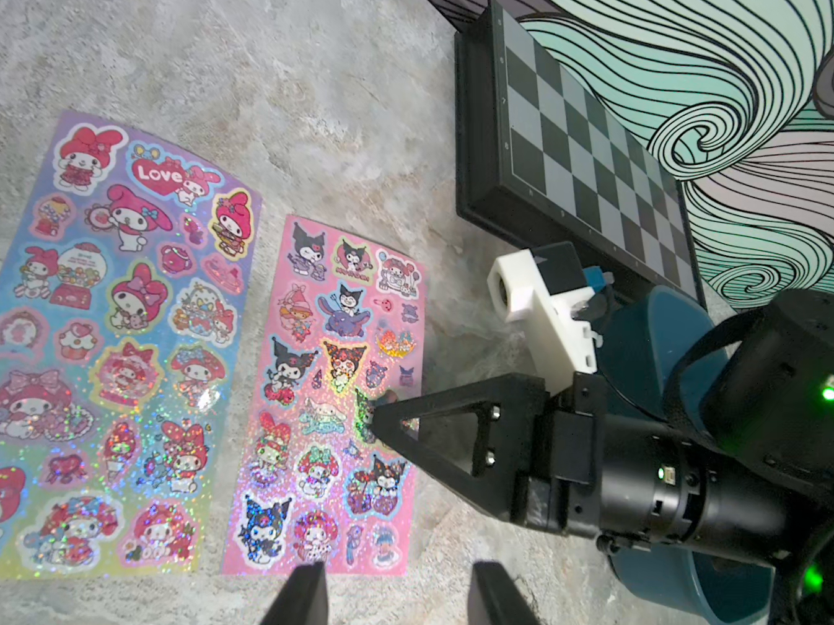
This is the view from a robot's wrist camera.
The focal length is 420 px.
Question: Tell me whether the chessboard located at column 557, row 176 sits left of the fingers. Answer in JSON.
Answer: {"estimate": false}

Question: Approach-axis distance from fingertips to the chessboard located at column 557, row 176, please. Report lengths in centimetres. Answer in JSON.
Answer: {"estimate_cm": 30.4}

